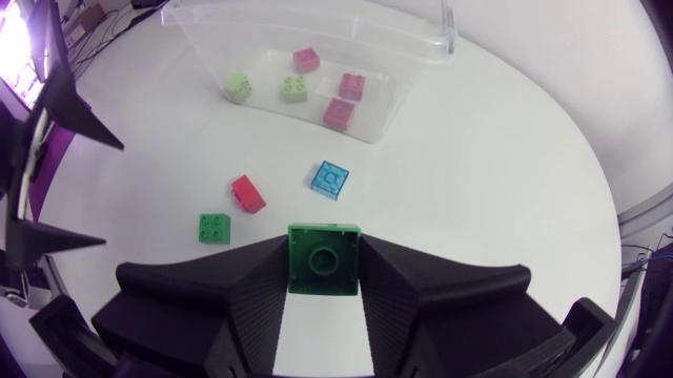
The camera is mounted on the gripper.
[request] If the screen darkens row by row starting at the bottom, which of the translucent blue brick at 330,177 or the magenta brick at 351,87 goes dark first?
[reply] the translucent blue brick
[request] If a sonar at the camera pinged, whose echo would come back last, the green brick at 323,243 or the magenta brick at 351,87?
[reply] the magenta brick
